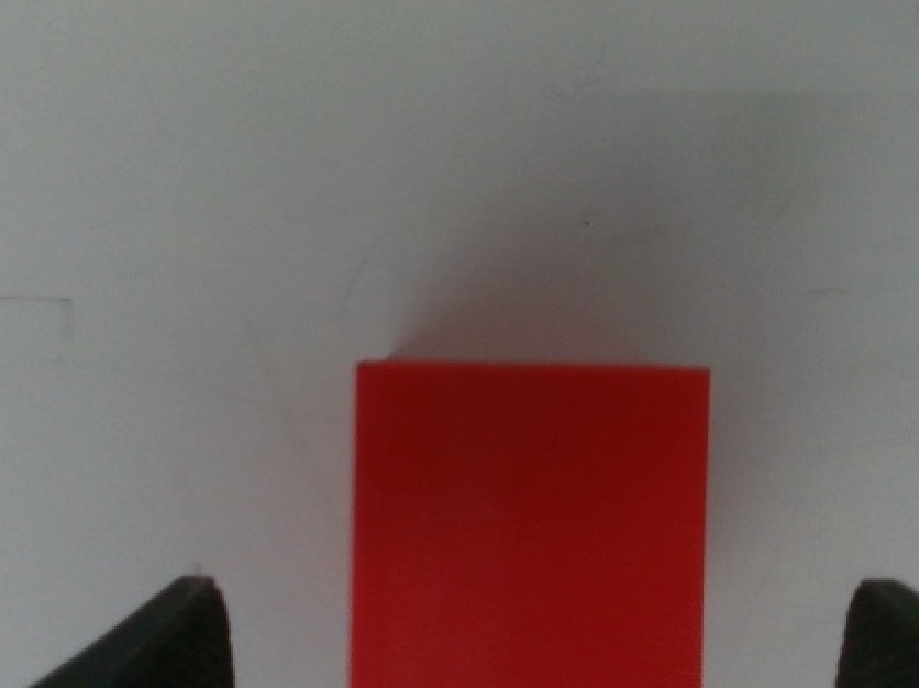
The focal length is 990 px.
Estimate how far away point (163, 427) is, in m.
0.181
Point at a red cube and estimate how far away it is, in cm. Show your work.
Location: (530, 546)
Opposite edges: (351, 547), (705, 554)
Apparent size = √((705 - 351)² + (554 - 547)²) = 354 px
Physical size ≈ 5.4 cm
Depth = focal length × physical size / apparent size = 990 × 5.4 / 354 = 15.1 cm
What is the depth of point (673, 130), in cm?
17.9
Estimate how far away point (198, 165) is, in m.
0.177
